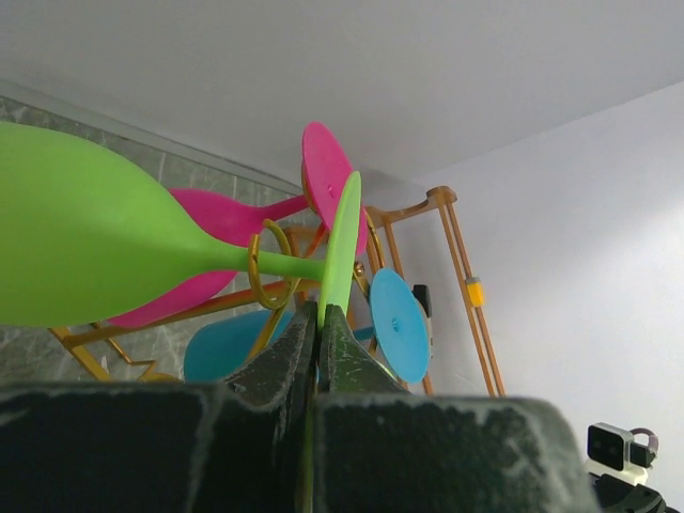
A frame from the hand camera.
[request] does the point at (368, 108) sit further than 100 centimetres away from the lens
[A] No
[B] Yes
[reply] A
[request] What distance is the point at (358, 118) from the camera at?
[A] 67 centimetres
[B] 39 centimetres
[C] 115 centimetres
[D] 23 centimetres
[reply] A
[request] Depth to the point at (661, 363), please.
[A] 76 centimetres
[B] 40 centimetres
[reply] A
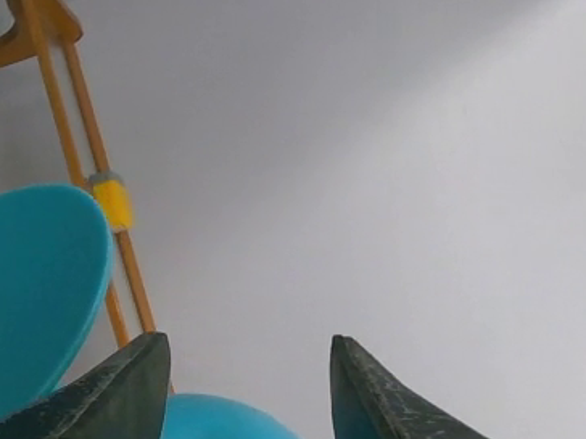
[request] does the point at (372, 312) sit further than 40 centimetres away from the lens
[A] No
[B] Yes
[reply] B
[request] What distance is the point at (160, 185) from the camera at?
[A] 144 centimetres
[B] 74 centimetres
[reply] B
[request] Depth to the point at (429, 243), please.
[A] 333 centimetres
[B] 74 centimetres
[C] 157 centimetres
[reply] B
